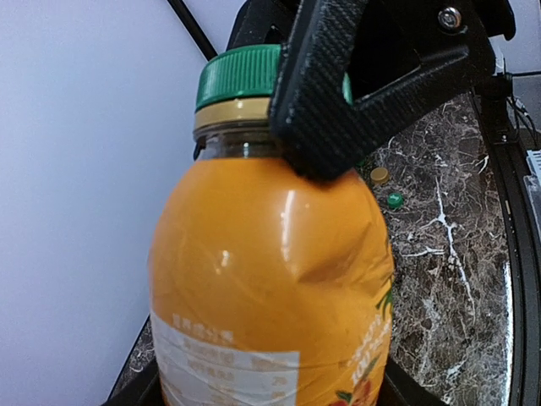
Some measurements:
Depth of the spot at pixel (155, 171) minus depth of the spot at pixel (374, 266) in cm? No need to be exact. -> It's 65 centimeters farther away.
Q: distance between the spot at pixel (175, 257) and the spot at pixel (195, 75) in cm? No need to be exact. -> ~92 centimeters
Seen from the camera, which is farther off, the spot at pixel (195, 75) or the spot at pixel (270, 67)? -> The spot at pixel (195, 75) is more distant.
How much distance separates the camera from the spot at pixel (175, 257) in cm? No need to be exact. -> Close to 6 centimeters.
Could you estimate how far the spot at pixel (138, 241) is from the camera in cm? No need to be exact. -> I'd estimate 65 centimeters.
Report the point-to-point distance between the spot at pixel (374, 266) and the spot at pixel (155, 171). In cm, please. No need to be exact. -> Roughly 73 centimeters.
